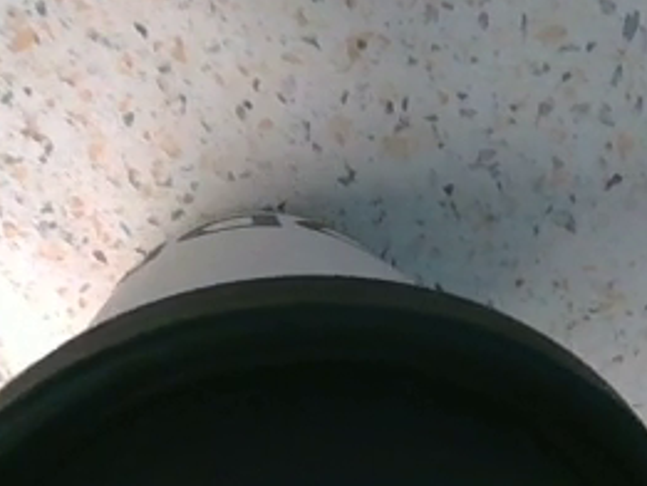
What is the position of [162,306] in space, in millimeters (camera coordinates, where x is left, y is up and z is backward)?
(15, -6, -88)

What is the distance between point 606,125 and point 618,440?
11.3 centimetres

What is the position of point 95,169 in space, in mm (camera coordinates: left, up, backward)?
(46, 14, -198)

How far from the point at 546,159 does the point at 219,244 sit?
7.2cm

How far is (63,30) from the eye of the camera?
193 millimetres

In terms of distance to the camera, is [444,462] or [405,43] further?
[405,43]

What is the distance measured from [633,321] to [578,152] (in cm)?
3.7

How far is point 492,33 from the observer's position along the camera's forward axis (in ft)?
0.623

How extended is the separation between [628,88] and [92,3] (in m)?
0.104

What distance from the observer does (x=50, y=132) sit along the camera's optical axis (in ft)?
0.645

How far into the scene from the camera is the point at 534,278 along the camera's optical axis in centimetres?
20.0

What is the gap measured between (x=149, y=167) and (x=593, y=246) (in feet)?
0.298

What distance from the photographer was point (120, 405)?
8.5cm

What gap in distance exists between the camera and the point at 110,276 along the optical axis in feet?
0.665

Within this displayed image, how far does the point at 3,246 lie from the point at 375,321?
0.446ft

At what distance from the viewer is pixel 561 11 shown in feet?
0.619

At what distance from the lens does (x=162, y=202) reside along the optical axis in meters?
0.199

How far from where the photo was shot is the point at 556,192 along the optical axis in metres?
0.196

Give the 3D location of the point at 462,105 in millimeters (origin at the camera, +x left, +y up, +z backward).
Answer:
(-27, 26, -193)
